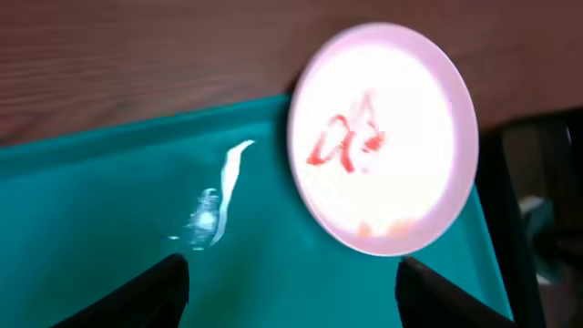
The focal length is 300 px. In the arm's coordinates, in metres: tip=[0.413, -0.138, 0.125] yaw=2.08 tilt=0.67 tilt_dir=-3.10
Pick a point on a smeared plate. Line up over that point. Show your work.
Smeared plate: at (383, 137)
Where the gripper would land: (230, 232)
Gap right in the picture: about 0.132 m
Gap up in the picture: about 0.082 m
Picture right, in the arm's axes = (cos(yaw), sin(yaw)) = (cos(2.08), sin(2.08)) = (-0.487, 0.873)
Picture up, in the arm's axes = (-sin(yaw), cos(yaw)) = (-0.873, -0.487)
Move = gap right * picture right + gap up * picture up = 0.132 * (-0.487, 0.873) + 0.082 * (-0.873, -0.487) = (-0.136, 0.075) m
New position = tip + move = (0.413, -0.138) + (-0.136, 0.075) = (0.277, -0.063) m
Length of the move = sqrt((-0.136)^2 + 0.075^2) = 0.155 m
Lined up already (within 0.02 m)? 0.155 >= 0.02, so no
